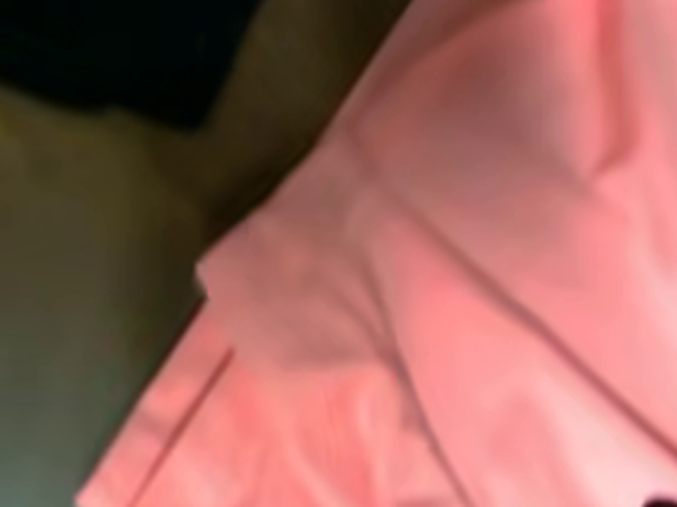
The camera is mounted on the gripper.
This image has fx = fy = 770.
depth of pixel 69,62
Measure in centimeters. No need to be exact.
About 23 cm.
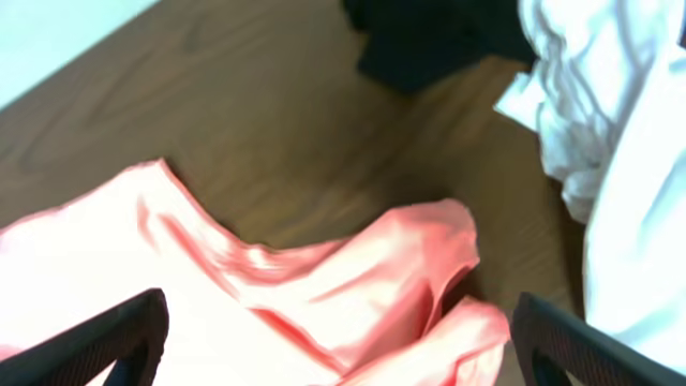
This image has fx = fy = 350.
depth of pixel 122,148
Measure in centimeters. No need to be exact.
About 37 cm.
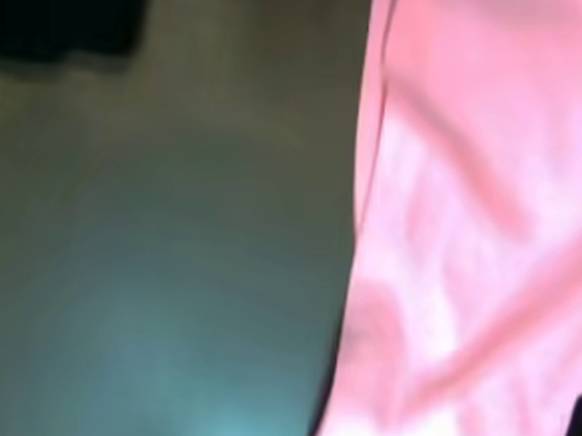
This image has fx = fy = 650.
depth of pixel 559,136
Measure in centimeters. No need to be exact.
About 29 cm.
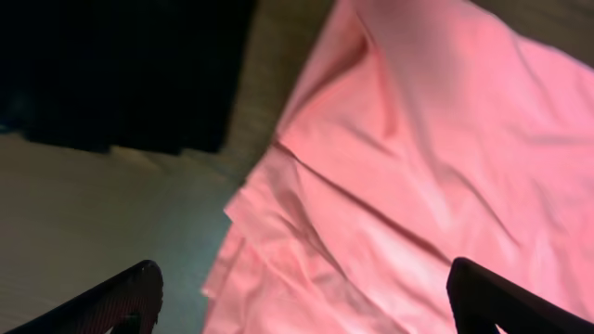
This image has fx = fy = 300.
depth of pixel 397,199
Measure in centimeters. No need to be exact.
About 25 cm.
